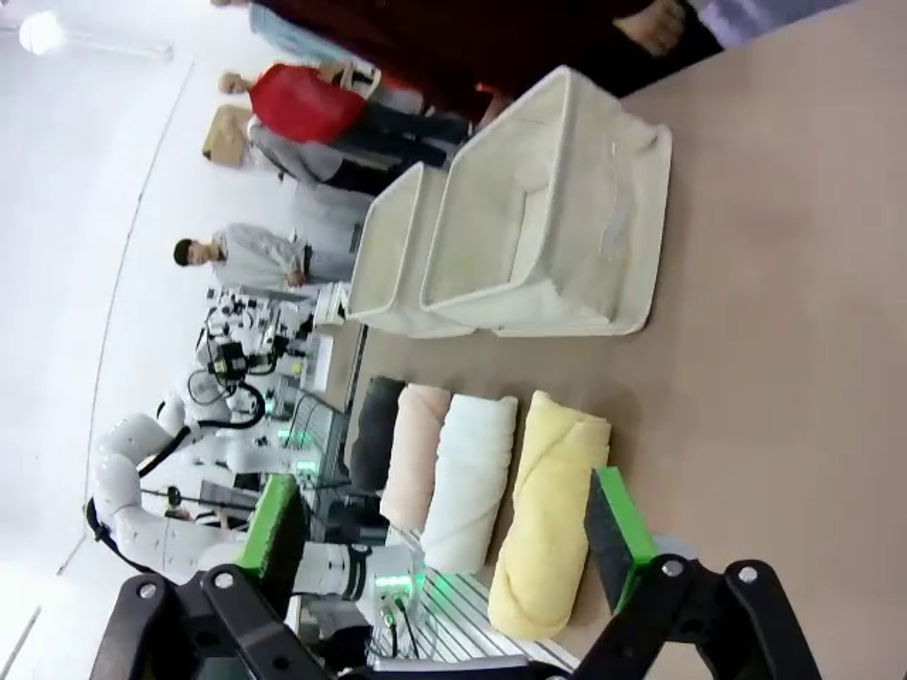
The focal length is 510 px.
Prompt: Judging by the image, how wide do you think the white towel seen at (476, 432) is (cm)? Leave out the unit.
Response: 8.0

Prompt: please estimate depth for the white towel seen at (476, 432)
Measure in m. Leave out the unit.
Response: 0.571

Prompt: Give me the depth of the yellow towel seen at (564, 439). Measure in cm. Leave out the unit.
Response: 42.7

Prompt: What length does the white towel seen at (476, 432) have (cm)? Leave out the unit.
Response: 20.5

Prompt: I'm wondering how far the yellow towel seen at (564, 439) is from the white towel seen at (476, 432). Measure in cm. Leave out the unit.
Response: 16.0

